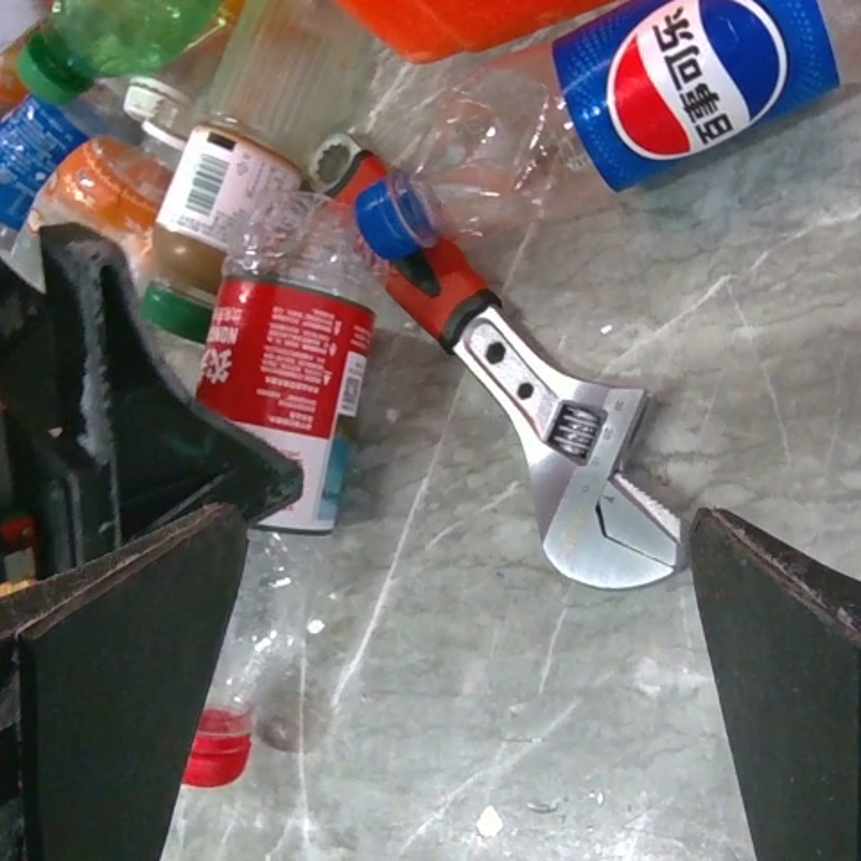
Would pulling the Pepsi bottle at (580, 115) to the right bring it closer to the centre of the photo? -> No
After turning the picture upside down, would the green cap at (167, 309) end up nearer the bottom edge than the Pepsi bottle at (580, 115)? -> No
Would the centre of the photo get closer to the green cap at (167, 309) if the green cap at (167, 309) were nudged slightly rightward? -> Yes
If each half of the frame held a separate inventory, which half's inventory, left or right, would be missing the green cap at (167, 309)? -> Right
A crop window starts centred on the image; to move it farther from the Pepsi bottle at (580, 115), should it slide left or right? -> Left
